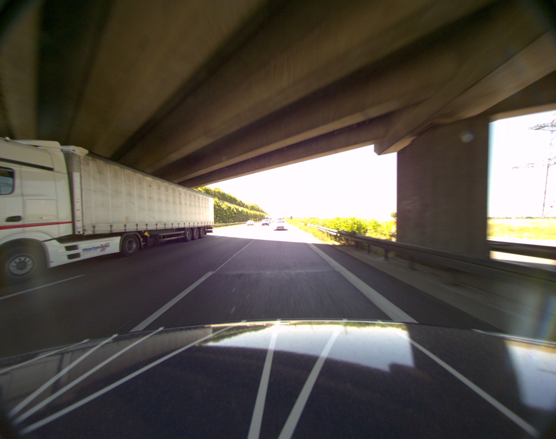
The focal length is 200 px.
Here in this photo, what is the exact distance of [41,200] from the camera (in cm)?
551

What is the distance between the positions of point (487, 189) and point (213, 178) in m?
16.2

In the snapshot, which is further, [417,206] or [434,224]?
[417,206]

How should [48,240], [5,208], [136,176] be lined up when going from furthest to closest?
[136,176] > [48,240] > [5,208]

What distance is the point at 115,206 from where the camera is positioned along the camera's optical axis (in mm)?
7942

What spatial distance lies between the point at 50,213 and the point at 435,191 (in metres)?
11.0

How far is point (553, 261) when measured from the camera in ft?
14.4

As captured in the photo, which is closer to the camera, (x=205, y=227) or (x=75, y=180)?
(x=75, y=180)

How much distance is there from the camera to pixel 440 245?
5285 millimetres

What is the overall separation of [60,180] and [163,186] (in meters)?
5.37

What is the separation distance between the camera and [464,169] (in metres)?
4.88

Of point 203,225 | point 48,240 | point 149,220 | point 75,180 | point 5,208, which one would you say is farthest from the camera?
point 203,225

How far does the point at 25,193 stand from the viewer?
515 centimetres

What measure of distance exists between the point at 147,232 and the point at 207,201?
8.85m

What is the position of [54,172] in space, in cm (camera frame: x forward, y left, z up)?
(581, 668, 147)

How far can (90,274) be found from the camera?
6.32m

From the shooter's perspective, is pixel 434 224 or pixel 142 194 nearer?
pixel 434 224

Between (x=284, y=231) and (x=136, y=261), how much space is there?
65.0ft

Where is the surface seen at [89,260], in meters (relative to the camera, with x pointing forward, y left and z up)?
(6.85, 6.63, -1.35)

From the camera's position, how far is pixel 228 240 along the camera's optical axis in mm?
15274

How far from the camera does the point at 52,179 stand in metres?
5.76

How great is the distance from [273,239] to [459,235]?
11586 millimetres

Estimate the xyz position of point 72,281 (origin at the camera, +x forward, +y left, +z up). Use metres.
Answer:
(5.69, 6.02, -1.74)
